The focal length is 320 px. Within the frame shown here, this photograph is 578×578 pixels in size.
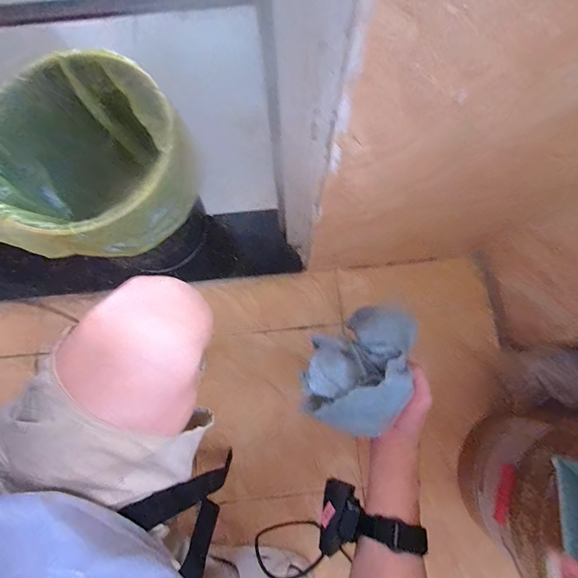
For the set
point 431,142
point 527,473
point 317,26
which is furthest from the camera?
point 527,473

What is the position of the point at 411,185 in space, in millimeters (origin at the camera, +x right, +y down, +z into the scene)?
(128, -107, 331)

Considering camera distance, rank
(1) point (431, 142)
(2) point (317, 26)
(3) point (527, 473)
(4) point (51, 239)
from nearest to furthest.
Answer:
1. (2) point (317, 26)
2. (1) point (431, 142)
3. (4) point (51, 239)
4. (3) point (527, 473)

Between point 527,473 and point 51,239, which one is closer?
point 51,239

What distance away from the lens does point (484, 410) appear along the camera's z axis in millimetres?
564

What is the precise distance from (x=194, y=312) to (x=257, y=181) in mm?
920

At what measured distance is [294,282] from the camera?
25.12 inches

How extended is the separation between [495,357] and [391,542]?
15.95 inches

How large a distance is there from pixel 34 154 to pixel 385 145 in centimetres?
49.4

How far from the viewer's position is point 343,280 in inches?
25.33

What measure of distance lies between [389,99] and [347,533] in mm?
407

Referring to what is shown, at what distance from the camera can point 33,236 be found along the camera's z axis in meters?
0.378

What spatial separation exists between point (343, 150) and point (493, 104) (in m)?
0.106

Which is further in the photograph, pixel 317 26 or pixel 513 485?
pixel 513 485

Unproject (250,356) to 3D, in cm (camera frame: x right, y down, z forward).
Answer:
(-7.5, 13.1, 60.8)

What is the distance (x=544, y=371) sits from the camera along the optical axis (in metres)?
0.517

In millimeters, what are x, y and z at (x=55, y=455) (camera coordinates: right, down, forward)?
(-197, 141, 264)

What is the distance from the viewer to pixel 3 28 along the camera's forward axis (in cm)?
73.2

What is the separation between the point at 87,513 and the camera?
0.905 ft

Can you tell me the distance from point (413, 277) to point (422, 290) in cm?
3.1

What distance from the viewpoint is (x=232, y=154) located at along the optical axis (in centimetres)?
107.1

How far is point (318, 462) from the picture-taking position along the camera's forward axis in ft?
1.873

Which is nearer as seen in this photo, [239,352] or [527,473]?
[527,473]
